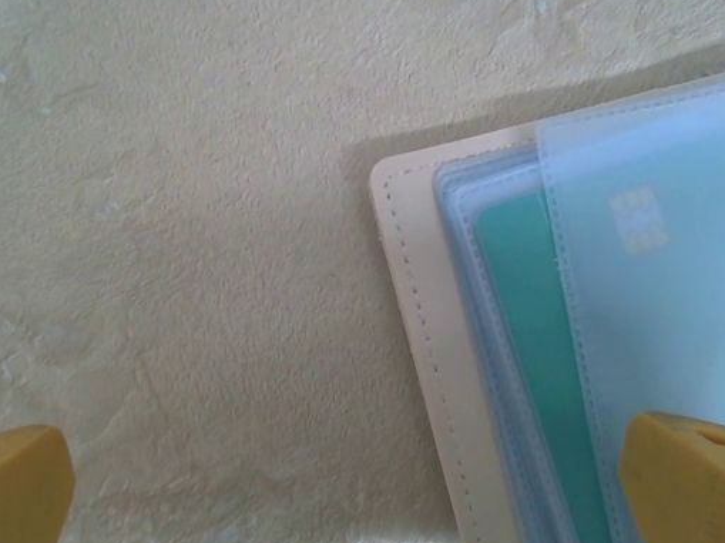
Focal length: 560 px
So how far away from us is the teal card at pixel [524, 329] in this picture? Report lengths in cm. No need to be exact.

approximately 12 centimeters

So how far away from us is the pale sleeves at pixel [682, 314] in this picture? Report lengths in cm. No need to be exact.

approximately 12 centimeters

So how far away from us is the surface at [670, 49] in this picture? Report lengths in cm. No need to be exact.

approximately 11 centimeters

So how far away from us is the holder at pixel [415, 329] in this picture? Report lengths in cm. No need to be exact.

approximately 11 centimeters

